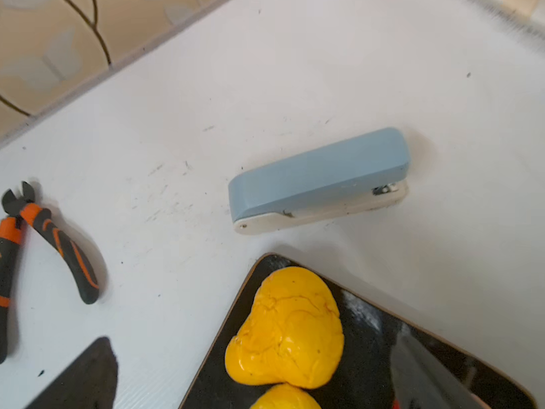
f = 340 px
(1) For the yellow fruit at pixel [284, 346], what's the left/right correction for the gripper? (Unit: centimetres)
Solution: 2.1 cm to the right.
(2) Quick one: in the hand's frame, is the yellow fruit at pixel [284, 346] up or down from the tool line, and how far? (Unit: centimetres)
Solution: 9.6 cm down.
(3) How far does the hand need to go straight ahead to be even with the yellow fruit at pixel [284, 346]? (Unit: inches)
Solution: 2.9 in.
